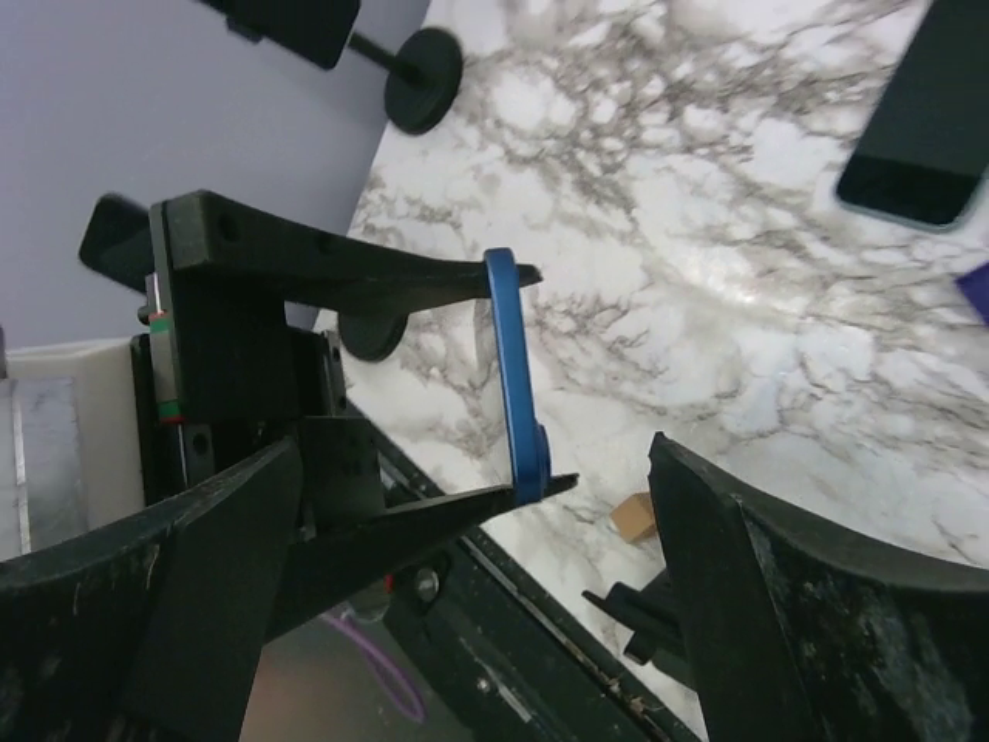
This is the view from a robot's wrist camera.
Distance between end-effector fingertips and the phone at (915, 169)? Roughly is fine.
The gap is 0.33 m.

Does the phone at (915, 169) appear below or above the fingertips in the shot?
The phone at (915, 169) appears above the fingertips in the shot.

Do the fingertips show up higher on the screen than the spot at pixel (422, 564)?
Yes.

